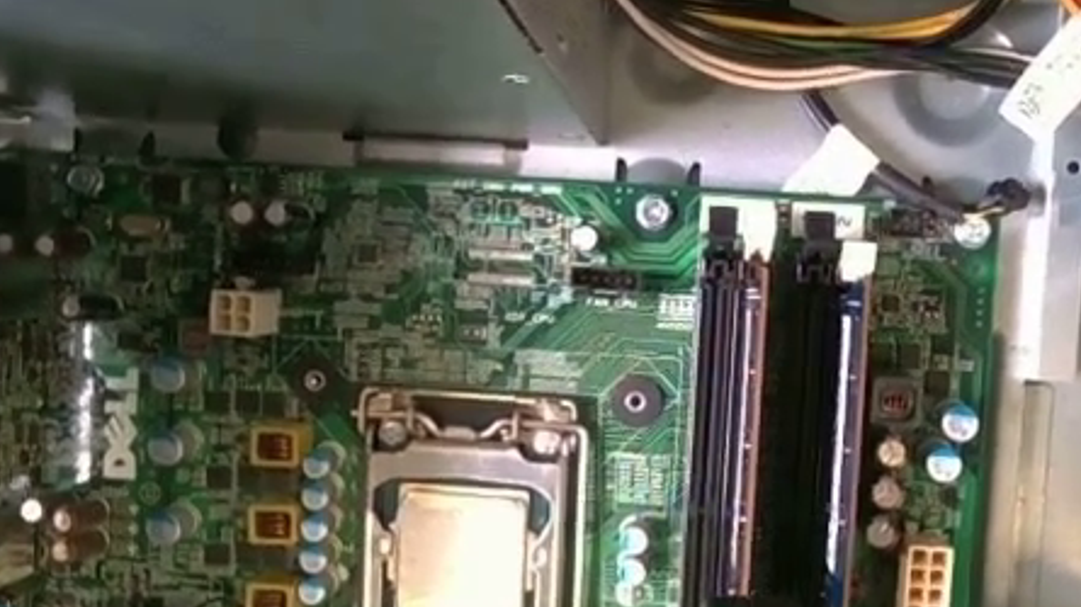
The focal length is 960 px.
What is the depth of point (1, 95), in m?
0.199
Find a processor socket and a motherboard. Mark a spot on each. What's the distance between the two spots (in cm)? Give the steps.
Processor socket: at (474, 474), depth ≈ 21.9 cm
Motherboard: at (302, 467), depth ≈ 22.3 cm
Gap across the image ≈ 4.1 cm
Depth gap = 22.3 - 21.9 = 0.4 cm
Straight-line distance = √(gap across the image² + depth gap²) = √(4.1² + 0.4²) = 4.1 cm
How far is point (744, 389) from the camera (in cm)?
20.8
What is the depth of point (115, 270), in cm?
22.3
